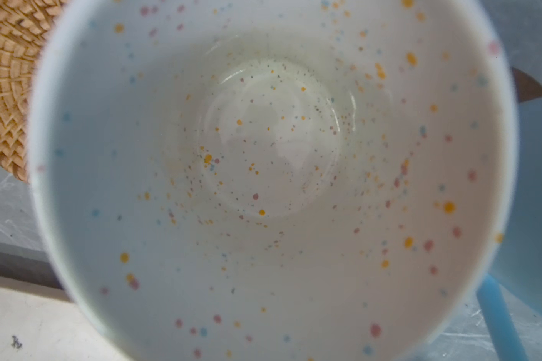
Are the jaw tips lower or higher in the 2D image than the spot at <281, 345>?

In the 2D image, the jaw tips appear higher than the spot at <281, 345>.

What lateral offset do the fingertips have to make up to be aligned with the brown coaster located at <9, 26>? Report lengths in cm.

About 12.9 centimetres to the left, I think.

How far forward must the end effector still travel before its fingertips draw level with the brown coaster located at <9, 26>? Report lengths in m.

It's 0.082 metres.

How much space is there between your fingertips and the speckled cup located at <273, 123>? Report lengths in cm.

roughly 7.5 centimetres

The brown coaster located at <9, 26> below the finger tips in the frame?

No.

